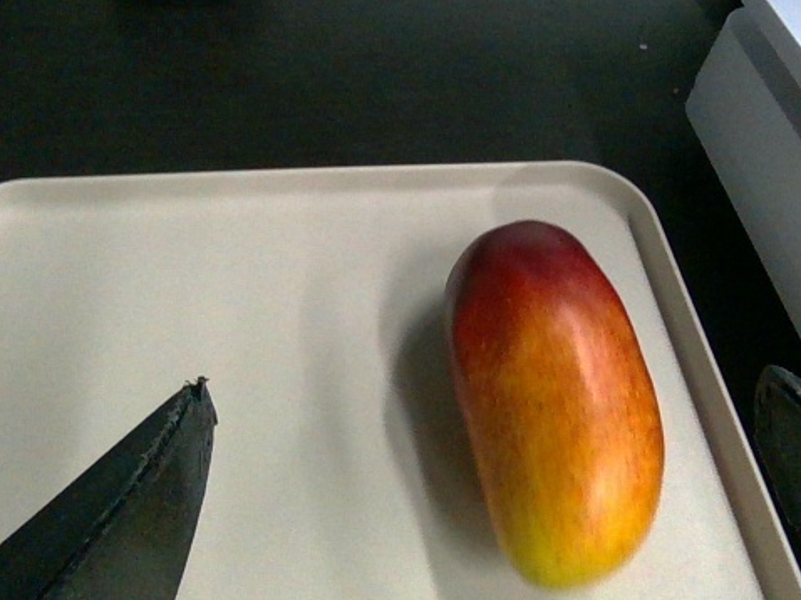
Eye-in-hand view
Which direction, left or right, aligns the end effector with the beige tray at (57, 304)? left
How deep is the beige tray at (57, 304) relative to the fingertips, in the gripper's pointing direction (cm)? 13.9 centimetres
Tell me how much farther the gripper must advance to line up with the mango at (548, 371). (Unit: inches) 2.8 inches
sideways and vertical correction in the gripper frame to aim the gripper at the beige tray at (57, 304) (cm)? left by 15.0 centimetres; down by 8.4 centimetres
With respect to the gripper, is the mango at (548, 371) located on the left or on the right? right
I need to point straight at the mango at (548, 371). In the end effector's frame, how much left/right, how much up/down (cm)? right by 2.8 centimetres; down by 5.8 centimetres
